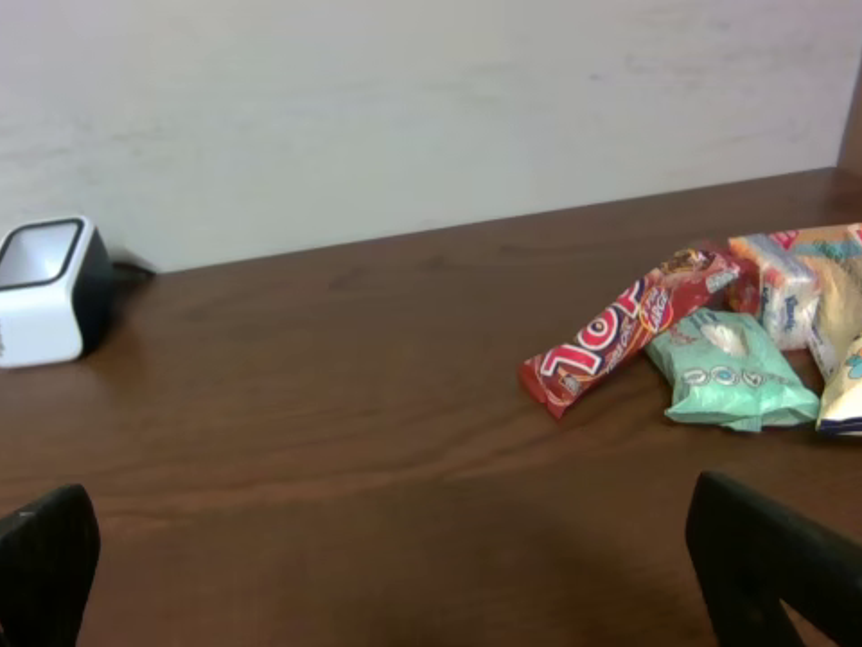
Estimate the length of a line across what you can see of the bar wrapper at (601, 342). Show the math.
Actual size: about 14.9 cm
Edges: (534, 396), (716, 252)
Apparent size = sqrt((716 - 534)^2 + (396 - 252)^2) = 232 px
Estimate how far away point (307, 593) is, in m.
0.270
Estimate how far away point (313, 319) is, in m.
0.483
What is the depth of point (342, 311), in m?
0.484
